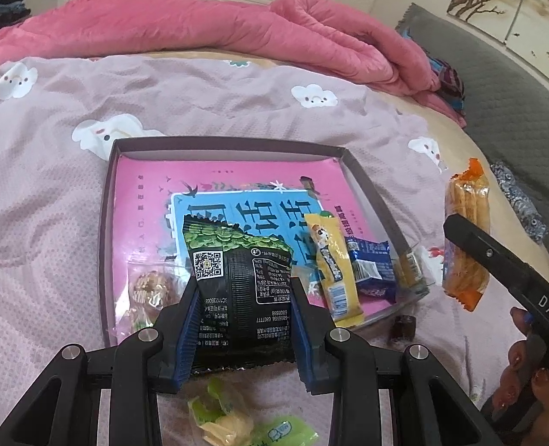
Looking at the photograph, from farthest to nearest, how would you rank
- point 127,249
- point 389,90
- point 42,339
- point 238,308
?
1. point 389,90
2. point 127,249
3. point 42,339
4. point 238,308

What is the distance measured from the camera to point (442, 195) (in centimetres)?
41.2

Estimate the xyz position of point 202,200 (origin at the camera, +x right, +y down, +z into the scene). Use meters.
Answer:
(-0.072, -0.022, 0.259)

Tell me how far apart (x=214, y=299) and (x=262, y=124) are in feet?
1.03

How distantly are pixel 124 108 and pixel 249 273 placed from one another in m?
0.31

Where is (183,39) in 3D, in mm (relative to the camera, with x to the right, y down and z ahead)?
(-206, -438, 494)

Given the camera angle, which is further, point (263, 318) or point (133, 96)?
point (133, 96)

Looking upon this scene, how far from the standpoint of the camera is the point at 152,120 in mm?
302

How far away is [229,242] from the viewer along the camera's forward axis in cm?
11.5

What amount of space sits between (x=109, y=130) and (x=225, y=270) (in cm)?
27.6

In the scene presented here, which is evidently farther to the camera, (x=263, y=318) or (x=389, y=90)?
(x=389, y=90)

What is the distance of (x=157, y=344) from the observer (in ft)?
0.23

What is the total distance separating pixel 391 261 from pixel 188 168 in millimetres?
248

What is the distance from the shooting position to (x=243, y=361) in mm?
102

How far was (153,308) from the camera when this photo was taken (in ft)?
0.50

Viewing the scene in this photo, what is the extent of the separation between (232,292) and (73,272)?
6.15 inches

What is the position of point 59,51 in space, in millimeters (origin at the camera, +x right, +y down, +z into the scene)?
(-435, -360, 325)

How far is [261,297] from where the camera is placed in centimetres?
10.3

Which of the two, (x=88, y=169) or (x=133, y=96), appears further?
(x=133, y=96)

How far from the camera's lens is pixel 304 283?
24.0 centimetres

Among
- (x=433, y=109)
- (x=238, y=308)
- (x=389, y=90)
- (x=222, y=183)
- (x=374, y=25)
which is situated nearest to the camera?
(x=238, y=308)

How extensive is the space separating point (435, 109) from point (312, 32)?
0.86 m

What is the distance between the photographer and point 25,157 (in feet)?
0.64
